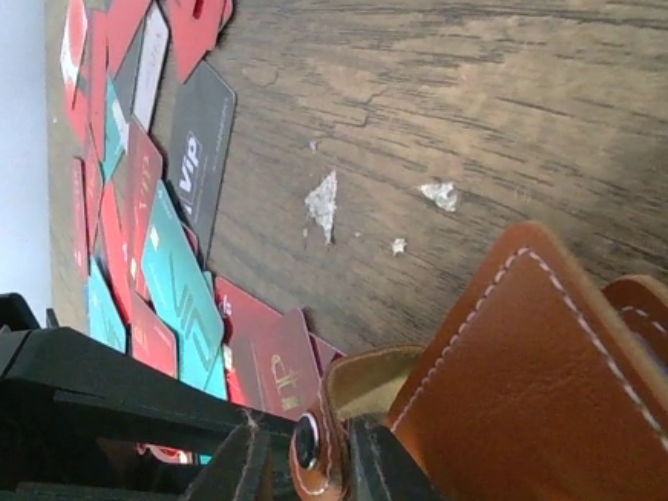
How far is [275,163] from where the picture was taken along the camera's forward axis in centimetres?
17.1

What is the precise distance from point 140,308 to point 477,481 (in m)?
0.247

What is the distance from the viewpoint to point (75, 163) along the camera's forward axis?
435 millimetres

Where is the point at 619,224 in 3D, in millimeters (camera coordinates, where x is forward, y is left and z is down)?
(85, -40, -4)

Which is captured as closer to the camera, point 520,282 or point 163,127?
point 520,282

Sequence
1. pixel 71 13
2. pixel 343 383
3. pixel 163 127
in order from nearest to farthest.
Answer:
pixel 343 383 → pixel 163 127 → pixel 71 13

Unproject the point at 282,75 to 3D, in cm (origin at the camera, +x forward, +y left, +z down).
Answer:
(16.2, 1.4, -4.8)

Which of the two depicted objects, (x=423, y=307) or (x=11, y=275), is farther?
(x=11, y=275)

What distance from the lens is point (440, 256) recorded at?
11.6 centimetres

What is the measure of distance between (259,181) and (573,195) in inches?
4.20

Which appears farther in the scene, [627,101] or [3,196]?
[3,196]

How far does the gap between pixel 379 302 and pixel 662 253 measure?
6.4cm

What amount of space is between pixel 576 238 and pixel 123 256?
0.282 m

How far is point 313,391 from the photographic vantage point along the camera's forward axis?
158mm

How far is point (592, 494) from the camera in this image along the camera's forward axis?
2.65 inches

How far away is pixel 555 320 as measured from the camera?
0.073 m

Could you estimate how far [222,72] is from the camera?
19.7cm

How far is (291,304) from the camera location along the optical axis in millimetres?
168

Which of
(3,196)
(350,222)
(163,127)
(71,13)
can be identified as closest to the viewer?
(350,222)

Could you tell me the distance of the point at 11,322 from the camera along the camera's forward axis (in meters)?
0.157

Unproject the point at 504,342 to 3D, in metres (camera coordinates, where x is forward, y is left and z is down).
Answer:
(0.081, -0.023, 0.012)

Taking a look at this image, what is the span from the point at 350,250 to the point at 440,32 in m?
0.053
